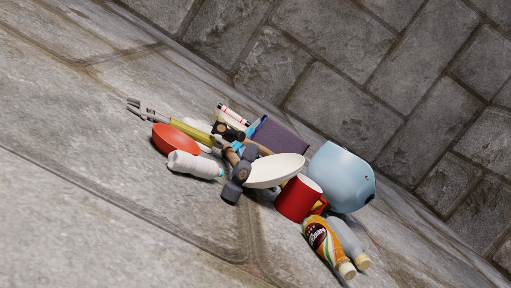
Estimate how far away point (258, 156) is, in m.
1.073
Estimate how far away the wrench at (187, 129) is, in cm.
95.2
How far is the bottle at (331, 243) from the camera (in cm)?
80.2
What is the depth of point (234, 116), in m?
1.210
